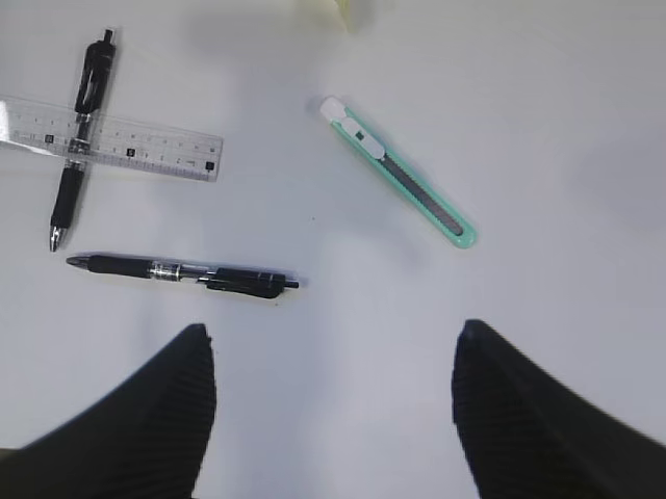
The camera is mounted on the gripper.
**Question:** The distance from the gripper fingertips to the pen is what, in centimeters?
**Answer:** About 22.0 cm

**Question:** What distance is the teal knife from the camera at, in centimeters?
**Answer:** About 31.8 cm

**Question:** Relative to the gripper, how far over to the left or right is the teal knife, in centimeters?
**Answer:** Right by 4.7 cm

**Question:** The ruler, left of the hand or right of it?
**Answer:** Left

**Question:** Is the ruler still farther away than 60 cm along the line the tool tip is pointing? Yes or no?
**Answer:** No

